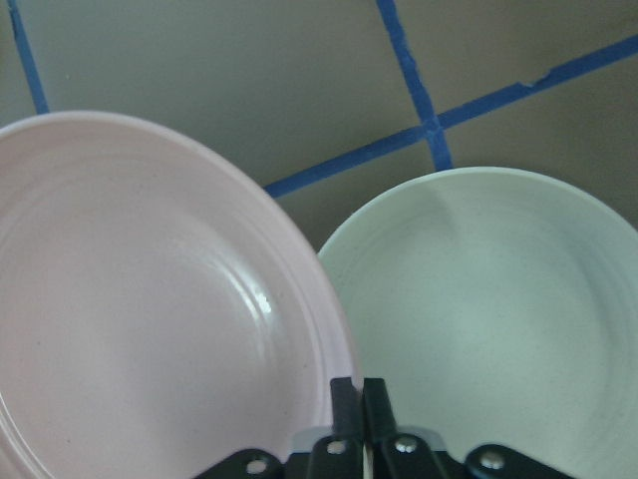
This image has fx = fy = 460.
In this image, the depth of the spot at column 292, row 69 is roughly 290 mm.
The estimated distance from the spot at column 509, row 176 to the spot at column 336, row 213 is 100 mm.
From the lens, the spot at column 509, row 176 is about 238 mm away.
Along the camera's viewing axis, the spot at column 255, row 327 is 181 mm out.
